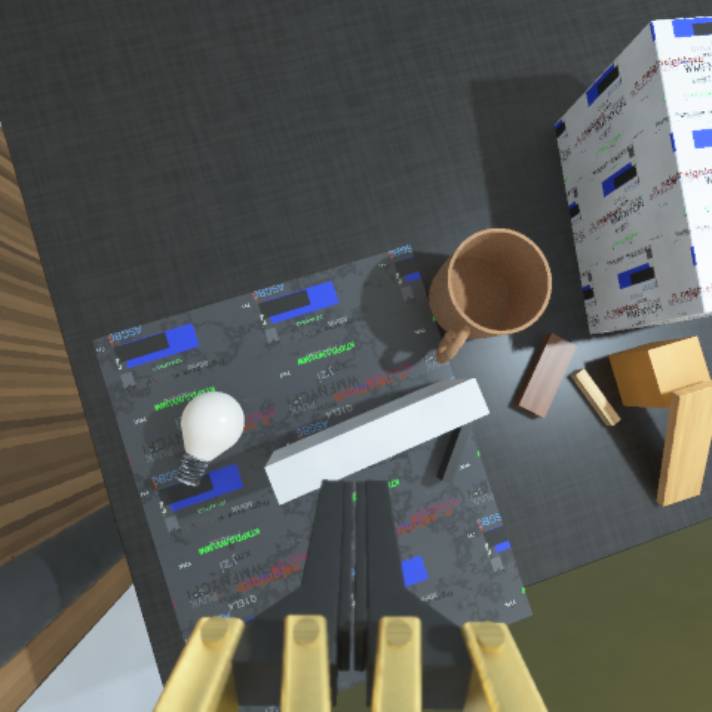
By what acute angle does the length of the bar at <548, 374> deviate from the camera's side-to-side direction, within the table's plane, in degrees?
64 deg.

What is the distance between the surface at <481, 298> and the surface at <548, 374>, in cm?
10.7 centimetres.

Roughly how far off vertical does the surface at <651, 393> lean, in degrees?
0 deg.

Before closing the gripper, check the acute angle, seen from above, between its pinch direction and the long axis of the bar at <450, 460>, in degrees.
69 deg.

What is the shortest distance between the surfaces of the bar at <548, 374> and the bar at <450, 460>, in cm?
4.8 centimetres.

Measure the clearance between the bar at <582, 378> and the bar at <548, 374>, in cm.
1.3 centimetres.

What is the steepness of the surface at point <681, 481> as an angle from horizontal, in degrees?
31 deg.

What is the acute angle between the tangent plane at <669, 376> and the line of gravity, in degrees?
90 deg.

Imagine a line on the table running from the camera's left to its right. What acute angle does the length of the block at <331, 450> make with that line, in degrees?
23 deg.

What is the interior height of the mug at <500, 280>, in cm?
8.0 centimetres.

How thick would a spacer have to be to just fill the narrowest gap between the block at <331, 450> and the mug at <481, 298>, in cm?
1.8 centimetres.

